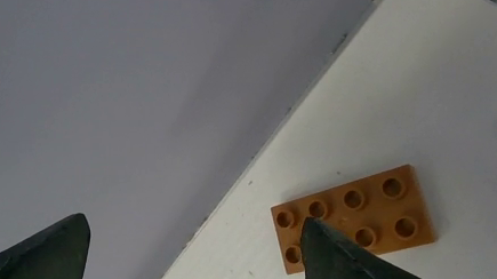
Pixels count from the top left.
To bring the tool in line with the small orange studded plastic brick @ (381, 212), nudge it right.
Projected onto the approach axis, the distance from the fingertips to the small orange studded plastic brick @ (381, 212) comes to 21 millimetres.
